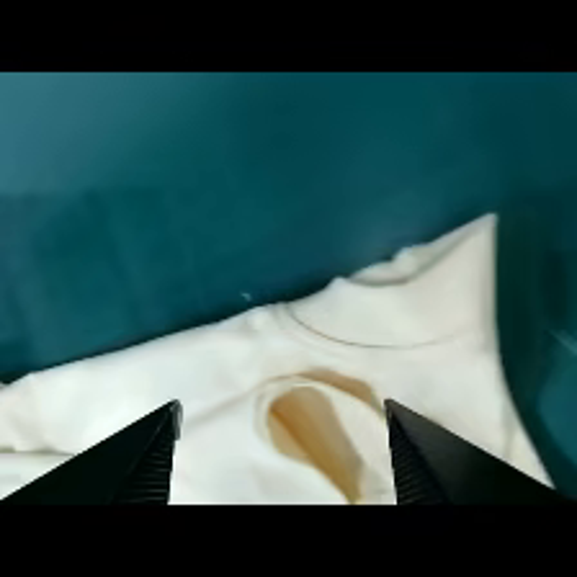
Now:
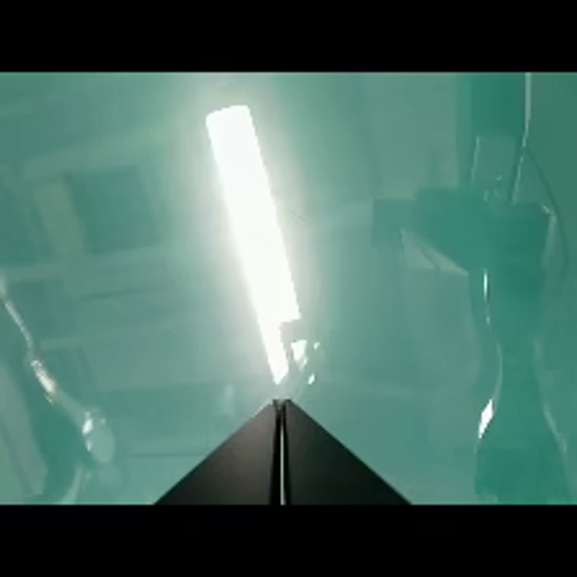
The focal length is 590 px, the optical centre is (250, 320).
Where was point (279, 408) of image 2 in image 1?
on the gripper
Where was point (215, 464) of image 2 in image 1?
on the gripper
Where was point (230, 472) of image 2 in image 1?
on the gripper
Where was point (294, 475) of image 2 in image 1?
on the gripper
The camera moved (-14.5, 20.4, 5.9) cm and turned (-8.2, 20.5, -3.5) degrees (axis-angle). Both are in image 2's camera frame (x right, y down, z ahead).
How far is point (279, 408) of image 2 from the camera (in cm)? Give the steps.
Same point in image 1: it moves with the camera, so can't triangulate
Depth ≈ 16.1 cm
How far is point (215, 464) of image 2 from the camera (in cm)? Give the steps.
Same point in image 1: it moves with the camera, so can't triangulate
Depth ≈ 12.4 cm
